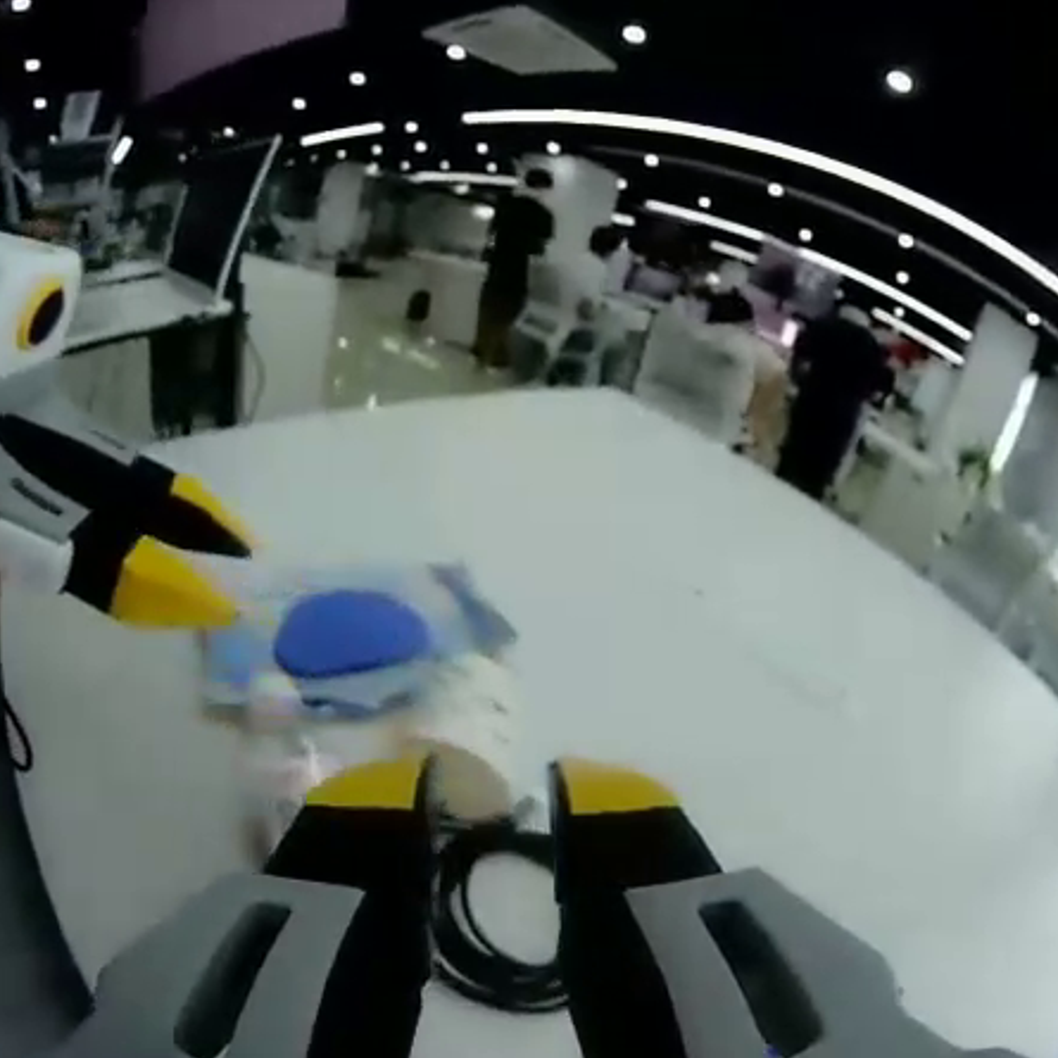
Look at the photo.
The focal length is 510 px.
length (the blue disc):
4 inches
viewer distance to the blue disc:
14 inches
